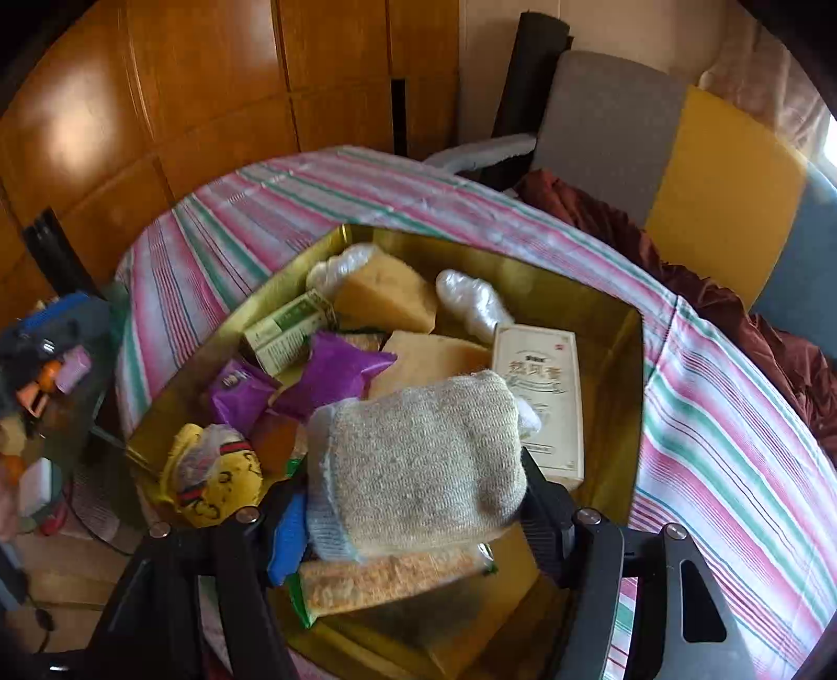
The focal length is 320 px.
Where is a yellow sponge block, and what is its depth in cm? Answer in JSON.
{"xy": [387, 296], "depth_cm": 21.3}
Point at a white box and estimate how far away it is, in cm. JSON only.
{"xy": [536, 362], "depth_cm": 16.9}
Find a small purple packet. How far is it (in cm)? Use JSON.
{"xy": [242, 388], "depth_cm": 18.8}
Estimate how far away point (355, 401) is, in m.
0.11
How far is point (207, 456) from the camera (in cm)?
13.8
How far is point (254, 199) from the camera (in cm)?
45.9
